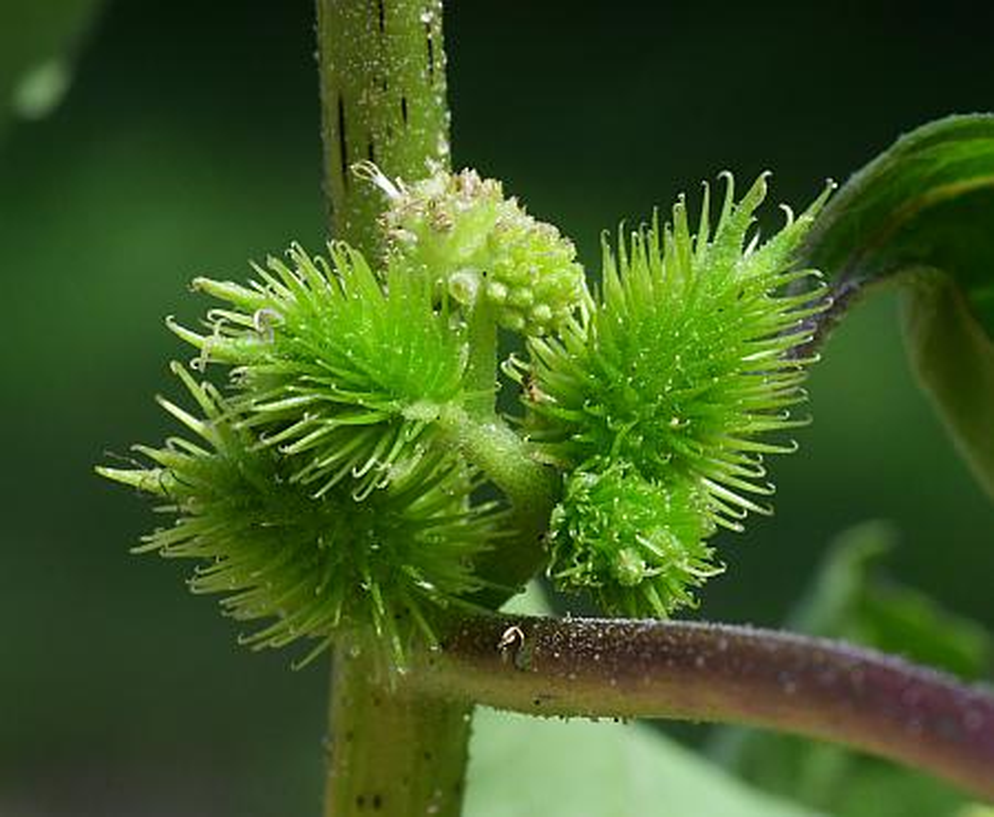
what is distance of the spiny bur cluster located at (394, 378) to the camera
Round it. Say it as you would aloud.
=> fifteen centimetres
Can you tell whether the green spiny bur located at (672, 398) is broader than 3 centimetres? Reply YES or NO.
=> NO
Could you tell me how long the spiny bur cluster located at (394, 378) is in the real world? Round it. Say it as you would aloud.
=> four centimetres
